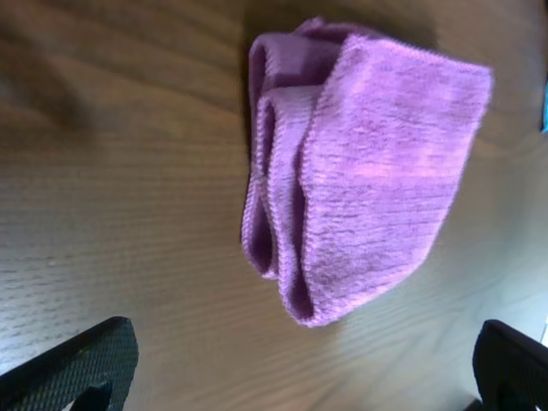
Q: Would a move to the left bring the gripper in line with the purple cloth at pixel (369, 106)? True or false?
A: False.
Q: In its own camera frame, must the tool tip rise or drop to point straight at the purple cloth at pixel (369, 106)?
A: Up.
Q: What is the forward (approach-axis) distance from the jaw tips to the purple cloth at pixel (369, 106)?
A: 9 cm.
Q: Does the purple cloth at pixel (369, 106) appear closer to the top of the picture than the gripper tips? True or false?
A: True.
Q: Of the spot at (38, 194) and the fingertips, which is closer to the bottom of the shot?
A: The fingertips.
